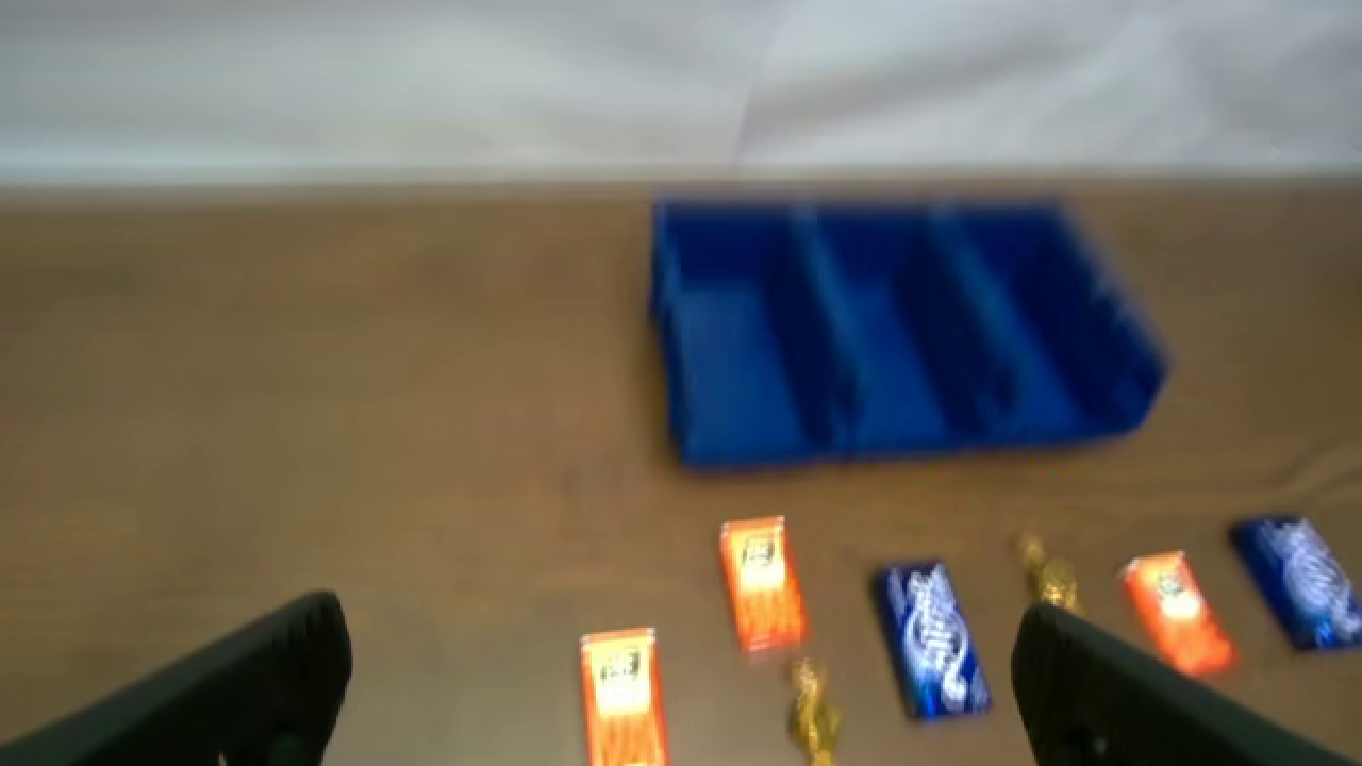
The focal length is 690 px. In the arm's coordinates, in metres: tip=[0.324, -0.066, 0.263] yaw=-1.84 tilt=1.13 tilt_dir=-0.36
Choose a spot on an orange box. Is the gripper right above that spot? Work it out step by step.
Orange box: pixel (620, 692)
Spot straight below the gripper: below the picture
Error right in the picture ≈ 0.013 m
Error up in the picture ≈ 0.053 m
Picture right, in the arm's axes = (cos(yaw), sin(yaw)) = (cos(-1.84), sin(-1.84)) = (-0.266, -0.964)
Picture up, in the arm's axes = (-sin(yaw), cos(yaw)) = (0.964, -0.266)
Move = error right × picture right + error up × picture up = 0.013 × (-0.266, -0.964) + 0.053 × (0.964, -0.266) = (0.048, -0.027) m
Target = tip + move = (0.324, -0.066) + (0.048, -0.027) = (0.372, -0.093) m
Length of the move = √(0.048² + (-0.027)²) = 0.055 m
Lined up (within 0.02 m)? 0.055 ≥ 0.02, so no
